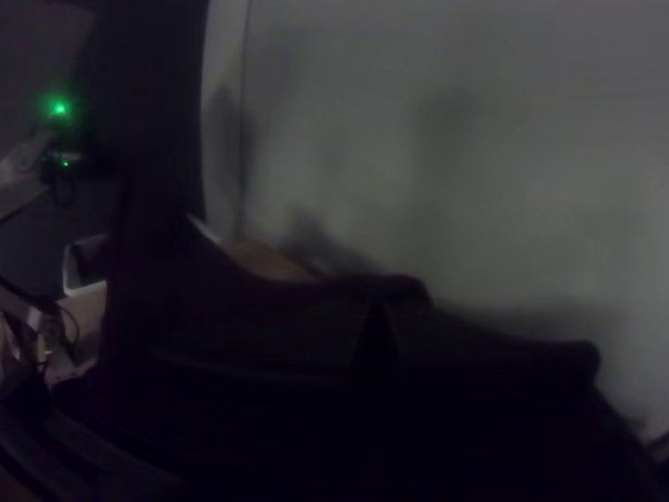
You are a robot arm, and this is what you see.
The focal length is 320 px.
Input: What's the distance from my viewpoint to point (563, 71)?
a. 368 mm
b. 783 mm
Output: a
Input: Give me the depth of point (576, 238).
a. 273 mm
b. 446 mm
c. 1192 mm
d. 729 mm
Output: b
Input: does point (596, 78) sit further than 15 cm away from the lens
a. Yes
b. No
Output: a
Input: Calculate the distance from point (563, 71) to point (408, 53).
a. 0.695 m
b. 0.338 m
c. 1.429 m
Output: b
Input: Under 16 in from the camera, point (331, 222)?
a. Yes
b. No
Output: b
